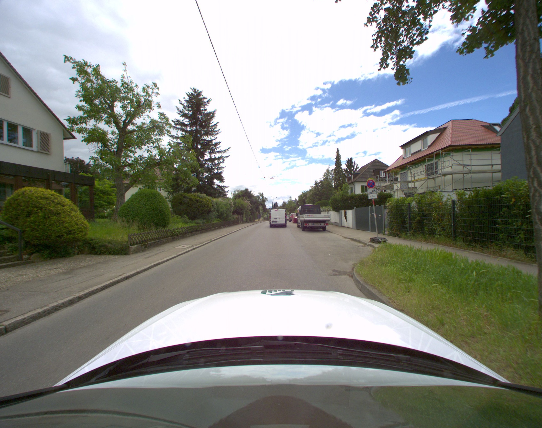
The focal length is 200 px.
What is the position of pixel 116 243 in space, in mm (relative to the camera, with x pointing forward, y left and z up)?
(7817, 6097, -1173)

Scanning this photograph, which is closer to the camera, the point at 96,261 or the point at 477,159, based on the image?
the point at 96,261

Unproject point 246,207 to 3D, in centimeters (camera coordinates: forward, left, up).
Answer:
(3573, 500, 95)

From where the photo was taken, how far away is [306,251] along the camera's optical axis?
7700 mm

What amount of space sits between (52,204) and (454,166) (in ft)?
88.5

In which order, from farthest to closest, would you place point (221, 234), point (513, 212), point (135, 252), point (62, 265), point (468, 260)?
point (221, 234)
point (135, 252)
point (62, 265)
point (513, 212)
point (468, 260)

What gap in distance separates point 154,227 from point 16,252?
192 inches

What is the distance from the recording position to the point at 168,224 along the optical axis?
12.0 meters

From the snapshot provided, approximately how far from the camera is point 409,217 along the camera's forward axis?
31.0 feet

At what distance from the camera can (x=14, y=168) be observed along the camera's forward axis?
1019cm

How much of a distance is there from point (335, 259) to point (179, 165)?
14.5m

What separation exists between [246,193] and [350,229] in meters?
32.4

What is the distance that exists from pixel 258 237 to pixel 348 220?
9032 millimetres

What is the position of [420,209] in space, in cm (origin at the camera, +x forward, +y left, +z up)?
(867, -623, 14)

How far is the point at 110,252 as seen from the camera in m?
7.74

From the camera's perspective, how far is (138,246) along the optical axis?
332 inches

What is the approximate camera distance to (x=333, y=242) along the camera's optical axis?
9.92 m

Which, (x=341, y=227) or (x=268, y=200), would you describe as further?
(x=268, y=200)

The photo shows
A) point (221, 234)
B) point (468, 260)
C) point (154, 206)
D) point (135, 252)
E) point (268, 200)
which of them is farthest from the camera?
point (268, 200)

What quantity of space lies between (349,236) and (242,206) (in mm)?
23229

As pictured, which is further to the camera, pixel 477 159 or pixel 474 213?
pixel 477 159

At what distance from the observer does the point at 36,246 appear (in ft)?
21.3

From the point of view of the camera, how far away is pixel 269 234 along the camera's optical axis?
45.9 feet
